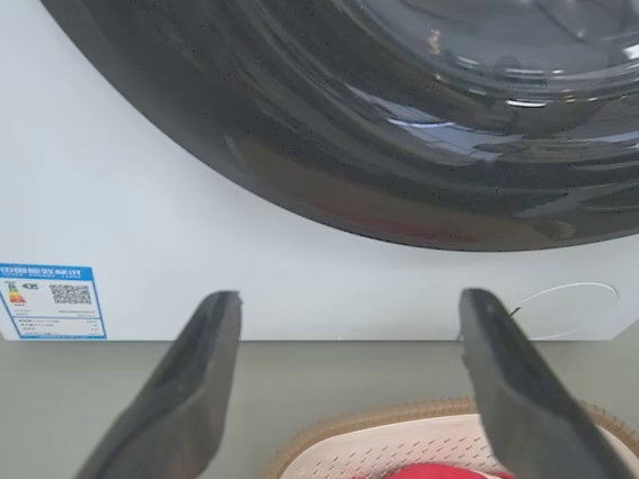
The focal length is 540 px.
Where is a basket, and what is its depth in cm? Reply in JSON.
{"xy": [357, 445], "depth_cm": 35.7}
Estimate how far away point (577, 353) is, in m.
0.549
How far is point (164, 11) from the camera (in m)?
0.201
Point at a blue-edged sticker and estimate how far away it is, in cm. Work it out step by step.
Pixel: (47, 294)
Edge pixels: (1, 301), (98, 301)
Apparent size = 98 - 1 = 97 px
Actual size: about 6.3 cm
Distance from the camera = focal length * actual size / apparent size = 540 * 6.3 / 97 = 35.1 cm
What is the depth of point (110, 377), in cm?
43.2
